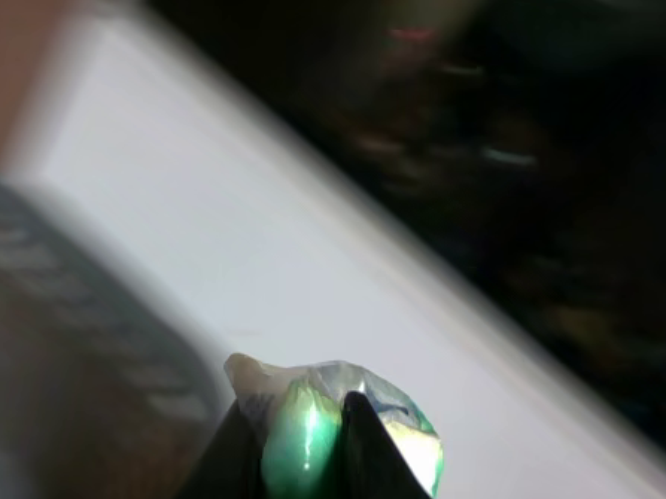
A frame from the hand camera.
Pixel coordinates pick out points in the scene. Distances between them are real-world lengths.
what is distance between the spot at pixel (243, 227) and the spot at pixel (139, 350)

Approx. 22 cm.

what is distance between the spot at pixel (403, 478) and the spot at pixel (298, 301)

Approx. 50 cm.

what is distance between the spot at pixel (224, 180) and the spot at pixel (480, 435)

Approx. 41 cm.

